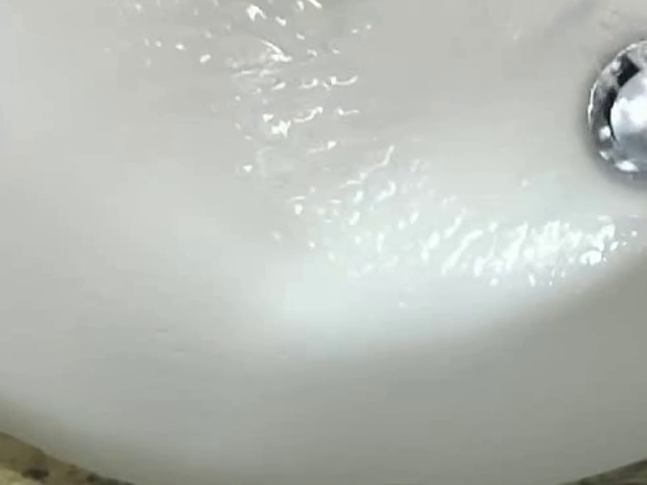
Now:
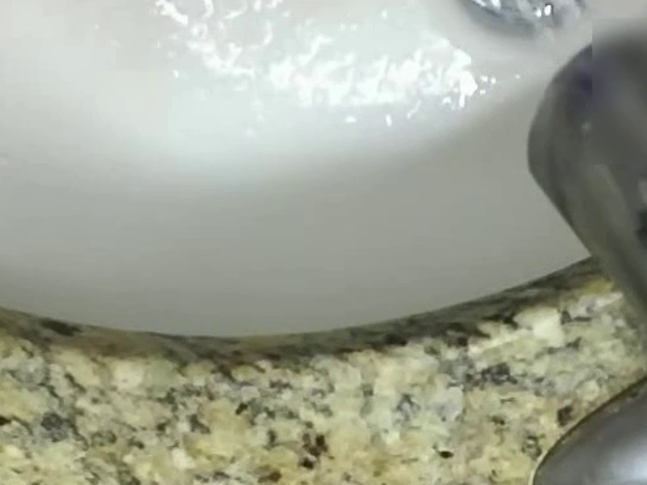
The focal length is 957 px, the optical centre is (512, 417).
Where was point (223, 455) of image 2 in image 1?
out of view
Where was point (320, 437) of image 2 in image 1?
out of view
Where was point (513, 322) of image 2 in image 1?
out of view
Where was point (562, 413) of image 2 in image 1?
out of view
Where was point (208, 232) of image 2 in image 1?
[381, 413]
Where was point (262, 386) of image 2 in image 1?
out of view
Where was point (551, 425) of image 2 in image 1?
out of view
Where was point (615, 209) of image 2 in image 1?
out of view
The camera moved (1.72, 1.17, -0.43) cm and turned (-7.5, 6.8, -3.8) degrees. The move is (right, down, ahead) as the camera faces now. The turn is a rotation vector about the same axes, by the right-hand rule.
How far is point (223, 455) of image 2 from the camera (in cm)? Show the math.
Match in image 1: out of view, so can't triangulate
Depth by eye ~ 28.9 cm
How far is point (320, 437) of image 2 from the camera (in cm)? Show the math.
Match in image 1: out of view, so can't triangulate
Depth by eye ~ 28.7 cm
